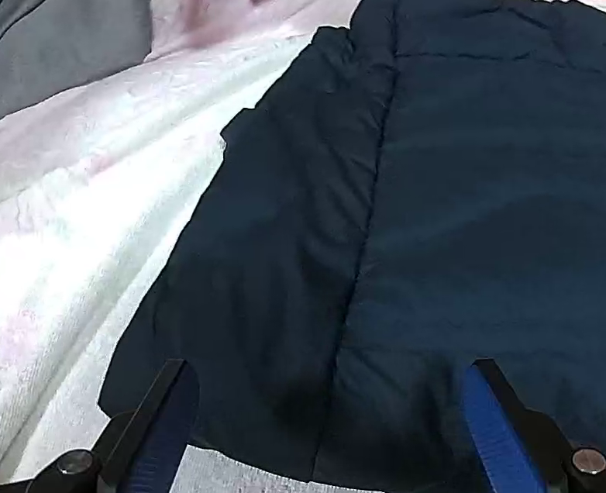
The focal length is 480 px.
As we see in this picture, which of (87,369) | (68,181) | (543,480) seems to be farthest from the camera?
(68,181)

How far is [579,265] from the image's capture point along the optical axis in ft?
0.517

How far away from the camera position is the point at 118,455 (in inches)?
2.96

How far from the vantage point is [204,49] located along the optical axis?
51.4 cm

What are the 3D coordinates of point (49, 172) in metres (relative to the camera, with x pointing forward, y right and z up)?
(0.339, -0.202, 0.059)

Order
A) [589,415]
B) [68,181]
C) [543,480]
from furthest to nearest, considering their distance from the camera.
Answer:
[68,181]
[589,415]
[543,480]

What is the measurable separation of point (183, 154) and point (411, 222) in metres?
0.197

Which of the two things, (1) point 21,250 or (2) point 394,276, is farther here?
(1) point 21,250

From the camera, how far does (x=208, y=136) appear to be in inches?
13.16

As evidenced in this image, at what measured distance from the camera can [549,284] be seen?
15.6 cm

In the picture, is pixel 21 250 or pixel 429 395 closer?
pixel 429 395

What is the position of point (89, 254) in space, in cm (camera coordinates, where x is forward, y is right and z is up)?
(26.9, -13.0, -0.5)

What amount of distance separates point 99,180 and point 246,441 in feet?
0.787

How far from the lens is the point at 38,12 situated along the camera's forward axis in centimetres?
46.1

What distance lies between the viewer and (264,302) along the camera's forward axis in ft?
0.548

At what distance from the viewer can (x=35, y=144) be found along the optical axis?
0.386 meters

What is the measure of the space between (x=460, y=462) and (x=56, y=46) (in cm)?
56.0

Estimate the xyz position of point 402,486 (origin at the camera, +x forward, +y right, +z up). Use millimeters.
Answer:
(130, 30, -73)

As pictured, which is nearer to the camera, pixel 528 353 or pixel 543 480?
pixel 543 480

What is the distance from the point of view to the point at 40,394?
212 mm

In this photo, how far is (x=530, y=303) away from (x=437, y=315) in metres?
0.035

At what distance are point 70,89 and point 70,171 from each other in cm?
19.9

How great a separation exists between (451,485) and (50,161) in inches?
14.81
